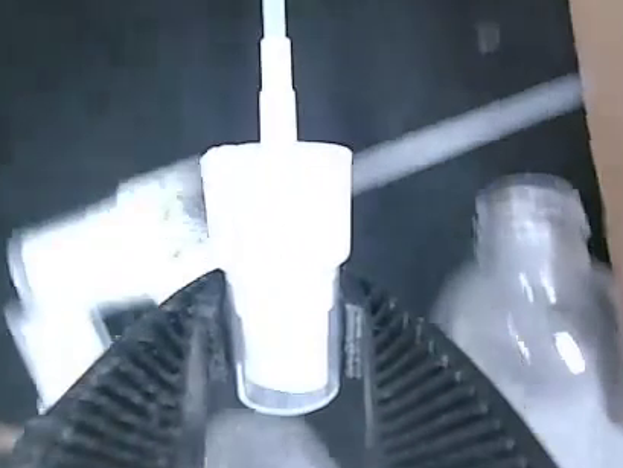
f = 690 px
How far does the point at column 232, row 128 lie from the point of view of this shot? Use cm.
14.1 centimetres
How far does the point at column 26, row 316 lie from the point of view of this shot? Use cm.
15.7 centimetres
How far does the point at column 143, row 444 lie from the point of view of this shot? Use cm.
9.3 centimetres
How far does the point at column 328, row 430 lie from the point of view of this shot? Use cm.
17.0 centimetres
How far does the point at column 300, row 392 lie from the point of view of this shot? Use cm.
11.8 centimetres
How far does the point at column 49, row 101 lie from the point of view of this shot? Use cm.
13.7 centimetres
